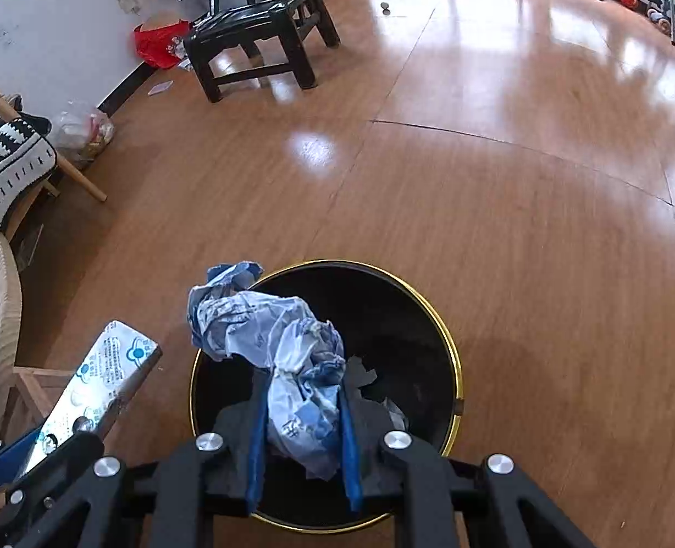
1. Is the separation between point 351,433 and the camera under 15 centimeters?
Yes
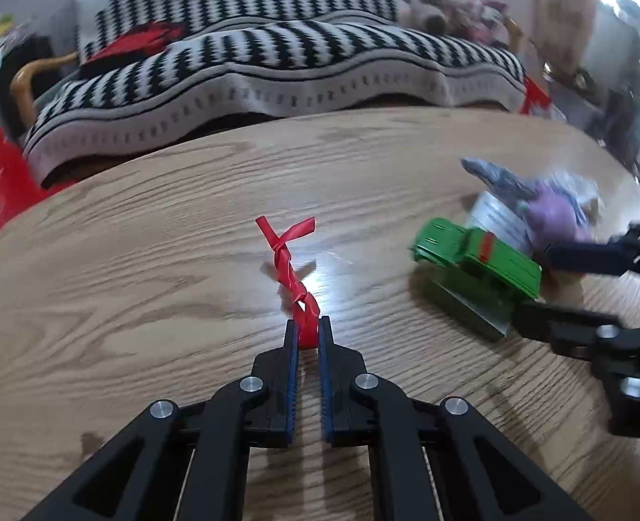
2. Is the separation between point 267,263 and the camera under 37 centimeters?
Yes
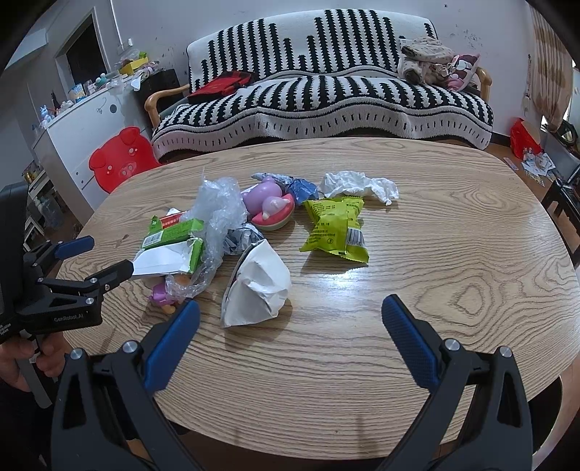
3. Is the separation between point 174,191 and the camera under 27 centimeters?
No
